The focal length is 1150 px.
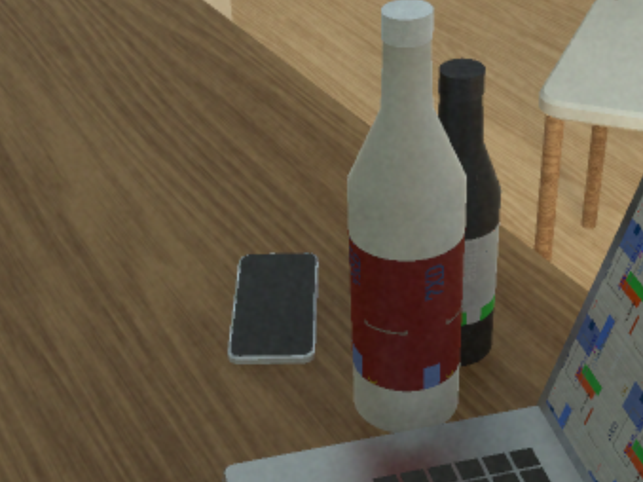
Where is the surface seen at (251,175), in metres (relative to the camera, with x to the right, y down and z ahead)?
(-0.068, -0.063, 1.123)

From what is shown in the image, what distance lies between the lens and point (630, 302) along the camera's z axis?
729 mm

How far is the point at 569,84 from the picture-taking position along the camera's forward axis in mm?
1741

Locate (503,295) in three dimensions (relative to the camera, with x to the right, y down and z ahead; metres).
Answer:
(0.148, 0.044, 0.948)

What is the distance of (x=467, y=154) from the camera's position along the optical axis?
0.789 meters

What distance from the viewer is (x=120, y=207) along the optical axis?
3.561 feet

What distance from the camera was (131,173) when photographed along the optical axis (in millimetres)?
1137

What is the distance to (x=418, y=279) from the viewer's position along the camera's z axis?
0.742 metres

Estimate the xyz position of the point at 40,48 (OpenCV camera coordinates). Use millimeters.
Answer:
(-340, -233, 1394)

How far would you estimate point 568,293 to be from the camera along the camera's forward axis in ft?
3.104

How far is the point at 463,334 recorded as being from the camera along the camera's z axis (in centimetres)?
85.9

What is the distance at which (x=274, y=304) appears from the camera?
0.936m
